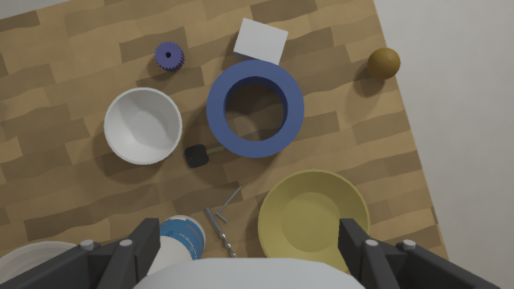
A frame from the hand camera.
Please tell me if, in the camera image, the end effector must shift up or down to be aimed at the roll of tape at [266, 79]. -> up
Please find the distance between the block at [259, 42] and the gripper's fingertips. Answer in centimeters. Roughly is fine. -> approx. 31 centimeters
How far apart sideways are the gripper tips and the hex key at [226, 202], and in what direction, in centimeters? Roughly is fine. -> left 3 centimeters
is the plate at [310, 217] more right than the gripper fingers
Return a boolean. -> true
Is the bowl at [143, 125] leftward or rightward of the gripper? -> left
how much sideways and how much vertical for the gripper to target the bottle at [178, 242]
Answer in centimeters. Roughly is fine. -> left 7 centimeters; down 9 centimeters
